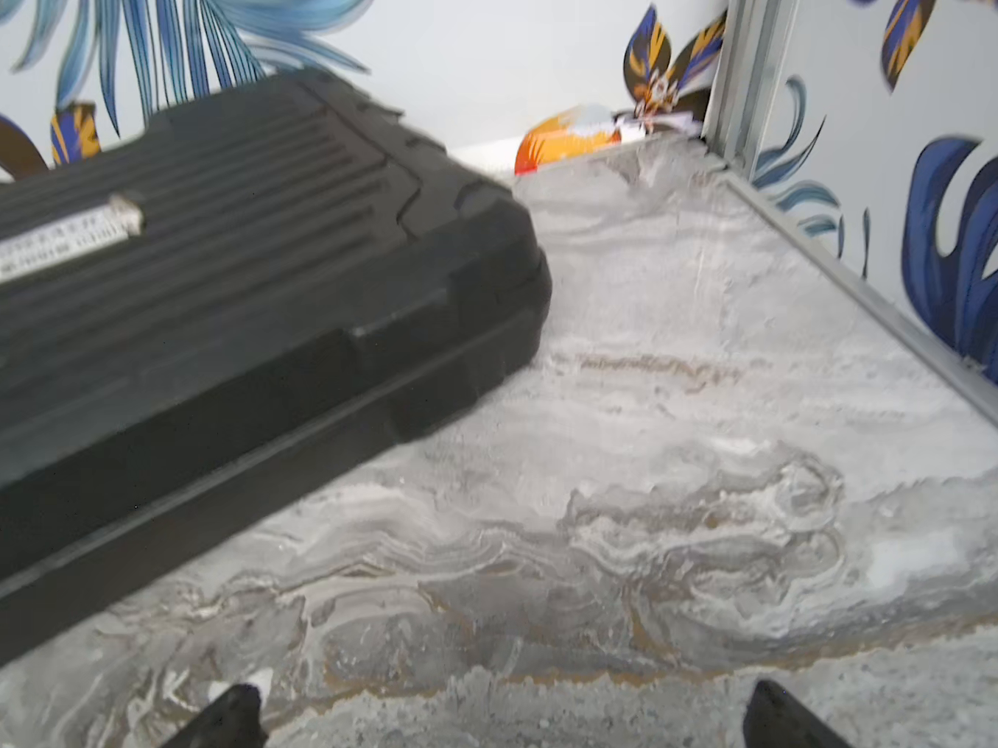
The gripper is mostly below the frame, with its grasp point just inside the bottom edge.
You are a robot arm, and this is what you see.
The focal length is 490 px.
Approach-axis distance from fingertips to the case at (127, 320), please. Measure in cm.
10.0
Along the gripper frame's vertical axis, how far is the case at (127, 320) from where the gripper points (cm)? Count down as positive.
-4.5
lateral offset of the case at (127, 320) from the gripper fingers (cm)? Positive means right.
-12.9
